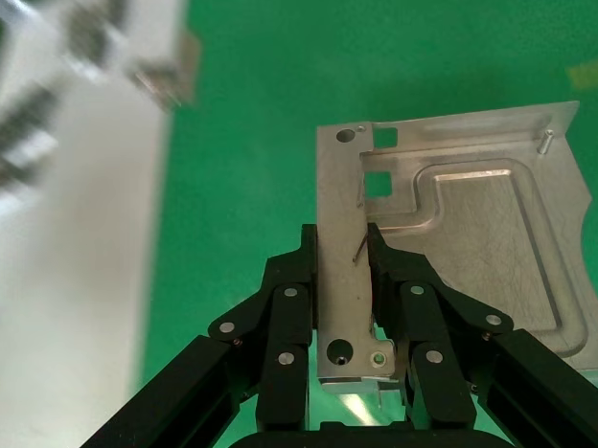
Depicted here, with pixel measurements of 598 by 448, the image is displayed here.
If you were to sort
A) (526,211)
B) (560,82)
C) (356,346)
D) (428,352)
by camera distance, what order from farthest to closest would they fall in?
(560,82) → (526,211) → (356,346) → (428,352)

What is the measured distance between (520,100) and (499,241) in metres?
0.13

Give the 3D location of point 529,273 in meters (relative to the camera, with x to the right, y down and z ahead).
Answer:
(0.098, 0.021, 0.172)

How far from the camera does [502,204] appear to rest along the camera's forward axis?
189mm

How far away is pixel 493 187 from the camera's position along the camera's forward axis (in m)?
0.19

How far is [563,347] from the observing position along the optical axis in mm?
157

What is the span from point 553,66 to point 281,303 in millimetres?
255

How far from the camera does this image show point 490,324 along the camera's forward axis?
107 millimetres

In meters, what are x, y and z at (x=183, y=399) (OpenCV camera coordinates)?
(-0.024, 0.037, 0.088)

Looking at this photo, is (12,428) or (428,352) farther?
(12,428)

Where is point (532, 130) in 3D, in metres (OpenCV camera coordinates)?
(0.114, -0.046, 0.199)

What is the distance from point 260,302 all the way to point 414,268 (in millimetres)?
51

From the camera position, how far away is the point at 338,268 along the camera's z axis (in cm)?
15.5

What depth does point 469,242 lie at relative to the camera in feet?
0.60

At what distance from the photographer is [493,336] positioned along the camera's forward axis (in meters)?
0.10

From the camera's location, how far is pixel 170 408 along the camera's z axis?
8.5 centimetres

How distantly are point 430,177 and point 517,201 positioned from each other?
0.04m

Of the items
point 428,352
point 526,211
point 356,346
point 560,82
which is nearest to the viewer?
point 428,352

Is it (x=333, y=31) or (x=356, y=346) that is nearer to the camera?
(x=356, y=346)

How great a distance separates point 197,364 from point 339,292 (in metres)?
0.07

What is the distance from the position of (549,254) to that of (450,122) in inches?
2.95

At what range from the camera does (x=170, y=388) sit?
0.09m

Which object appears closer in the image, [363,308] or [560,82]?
[363,308]
